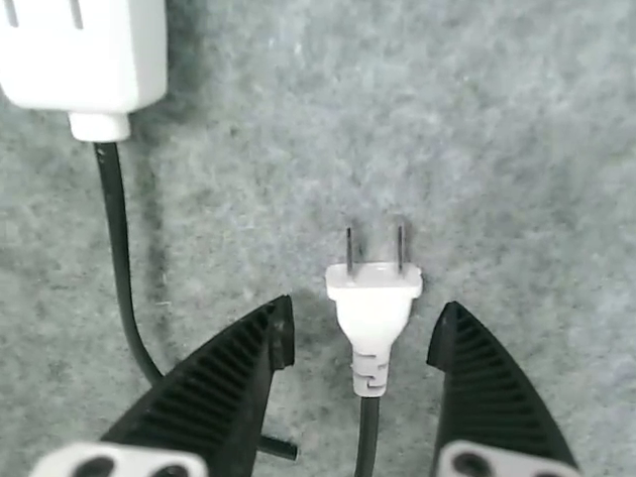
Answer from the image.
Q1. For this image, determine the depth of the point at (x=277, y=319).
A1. 4.5 in

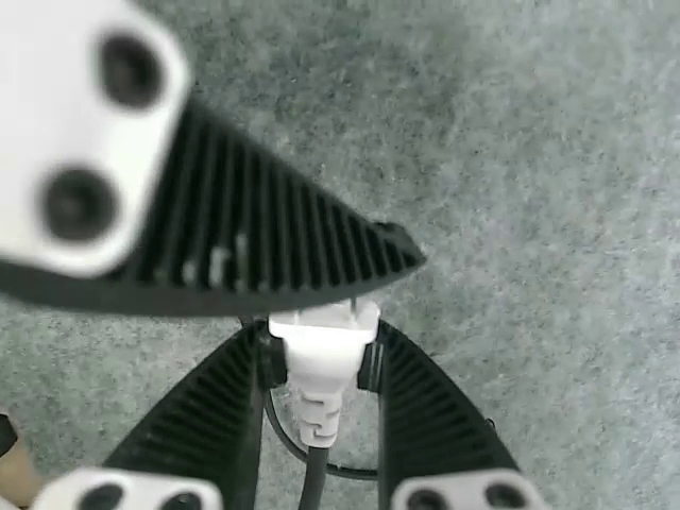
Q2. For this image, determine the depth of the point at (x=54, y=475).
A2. 8.3 in

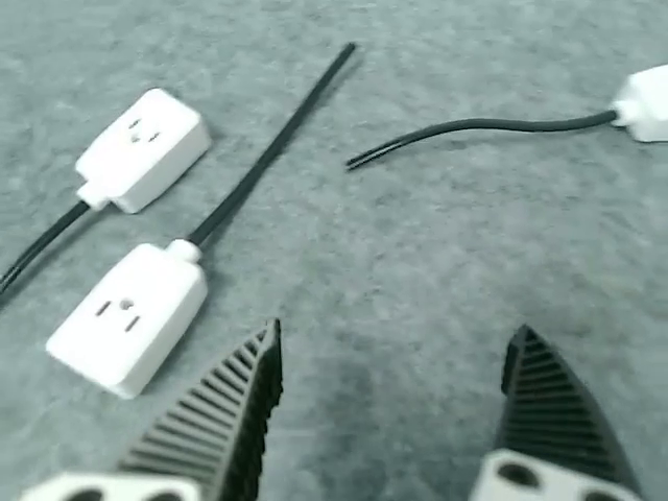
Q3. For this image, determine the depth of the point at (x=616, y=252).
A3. 7.3 in

